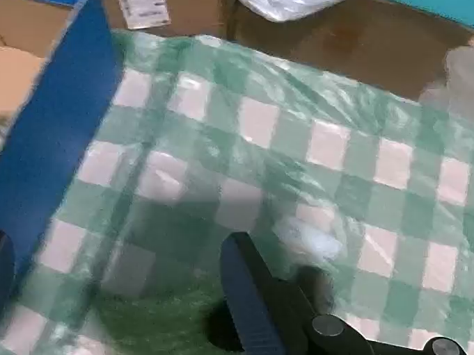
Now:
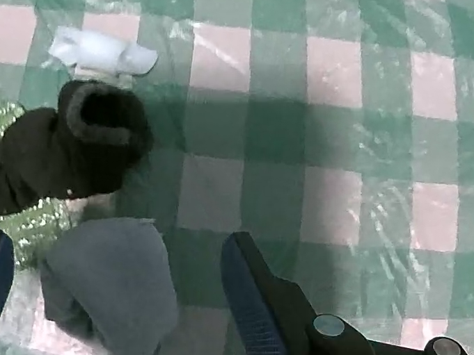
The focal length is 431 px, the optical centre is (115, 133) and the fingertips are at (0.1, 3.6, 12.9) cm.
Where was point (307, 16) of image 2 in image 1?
[432, 227]
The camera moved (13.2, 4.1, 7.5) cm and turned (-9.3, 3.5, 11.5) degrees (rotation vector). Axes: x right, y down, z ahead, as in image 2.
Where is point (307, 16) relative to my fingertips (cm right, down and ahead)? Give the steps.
Match in image 1: (432, 227)
Lens distortion: too large to triangulate
Depth by eye ≈ 20.0 cm
Right of the camera ≈ 9.8 cm
Down from the camera ≈ -6.0 cm
Offset = (right, down, depth) − fingertips = (9.8, -6.0, 20.0) − (0.1, 3.6, 12.9) = (9.7, -9.6, 7.1) cm
Between the fingers? no
